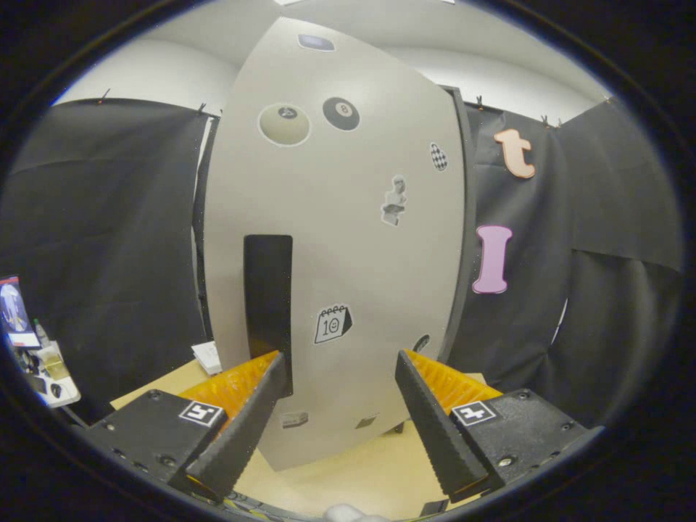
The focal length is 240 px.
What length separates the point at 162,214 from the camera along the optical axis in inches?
34.48

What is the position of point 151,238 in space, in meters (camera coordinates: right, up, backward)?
(-0.920, 0.138, -0.837)

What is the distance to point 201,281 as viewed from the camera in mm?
1020

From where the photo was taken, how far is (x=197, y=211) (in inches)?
39.71

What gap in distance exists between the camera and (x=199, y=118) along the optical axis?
0.940 metres

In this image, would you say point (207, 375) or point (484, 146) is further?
point (484, 146)

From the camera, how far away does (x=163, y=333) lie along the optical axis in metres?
0.854

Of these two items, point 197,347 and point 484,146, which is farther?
point 484,146

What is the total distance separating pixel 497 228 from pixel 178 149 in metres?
1.601

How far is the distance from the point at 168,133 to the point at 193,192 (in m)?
0.470

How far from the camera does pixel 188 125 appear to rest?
902mm

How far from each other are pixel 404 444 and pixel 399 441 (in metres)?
0.019

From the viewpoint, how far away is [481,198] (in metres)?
0.833

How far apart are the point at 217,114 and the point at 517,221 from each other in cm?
173.3

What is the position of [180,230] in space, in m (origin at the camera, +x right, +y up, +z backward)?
(-0.815, 0.180, -0.946)

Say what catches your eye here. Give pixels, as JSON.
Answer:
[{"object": "dark vertical slot handle", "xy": [267, 304]}]

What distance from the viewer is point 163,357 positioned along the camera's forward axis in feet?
2.750

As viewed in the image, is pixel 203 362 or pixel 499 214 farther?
pixel 499 214
